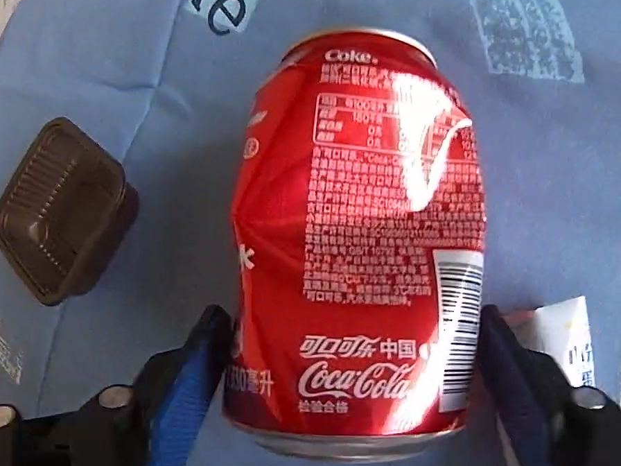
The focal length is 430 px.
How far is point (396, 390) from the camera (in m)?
0.082
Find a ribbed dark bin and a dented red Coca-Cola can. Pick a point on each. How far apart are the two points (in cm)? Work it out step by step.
Ribbed dark bin: pixel (68, 206), depth ≈ 13.8 cm
Dented red Coca-Cola can: pixel (360, 200), depth ≈ 9.1 cm
Gap across the image ≈ 11.0 cm
Depth gap = 13.8 − 9.1 = 4.7 cm
Straight-line distance = √(gap across the image² + depth gap²) = √(11.0² + 4.7²) = 12.0 cm
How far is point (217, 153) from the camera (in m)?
0.142
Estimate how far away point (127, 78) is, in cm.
16.3
